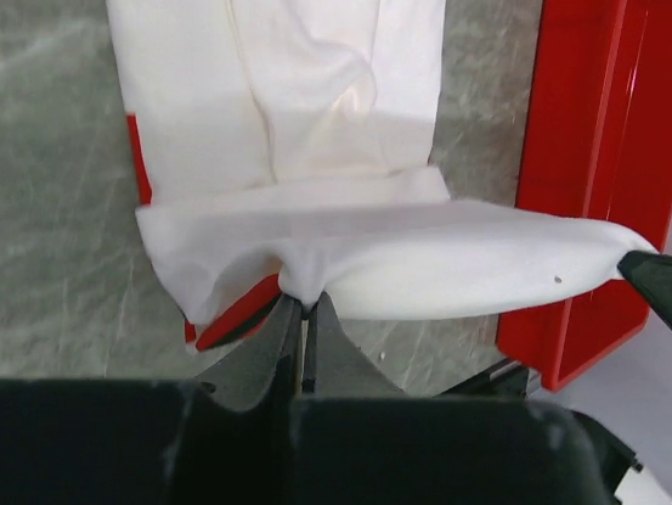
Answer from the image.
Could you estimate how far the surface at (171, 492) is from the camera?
1.4 in

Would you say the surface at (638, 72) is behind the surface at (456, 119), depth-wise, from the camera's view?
yes

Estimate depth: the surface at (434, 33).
14.3 in

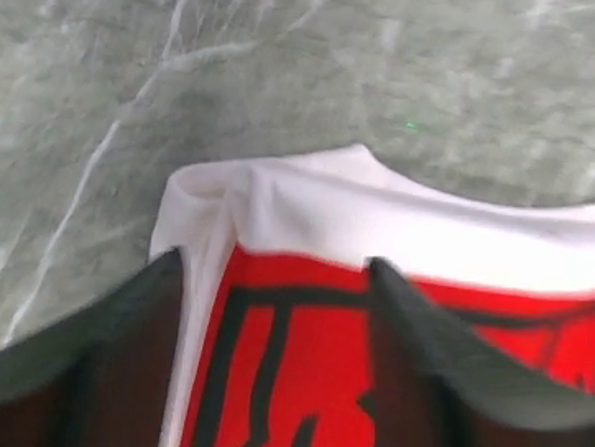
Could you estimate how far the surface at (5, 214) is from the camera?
7.2 in

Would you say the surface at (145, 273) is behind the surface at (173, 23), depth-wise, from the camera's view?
no

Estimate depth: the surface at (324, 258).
8.2 in

